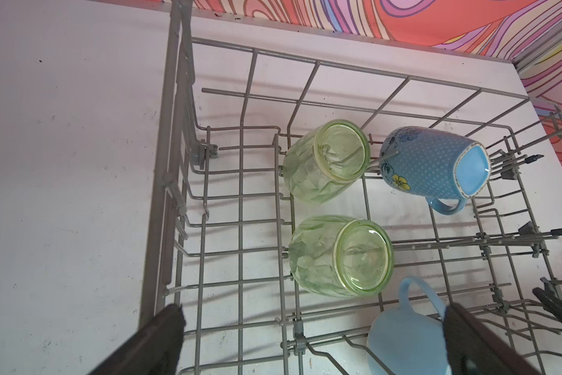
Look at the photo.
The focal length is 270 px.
Q1. If the plain light-blue mug seen at (407, 343) were pushed to the left in the image, would it end up nearer the photo's centre?
A1. yes

Q2. If you read the photo like a line of Hebrew text, does the plain light-blue mug seen at (407, 343) come after or before the middle?
A2. before

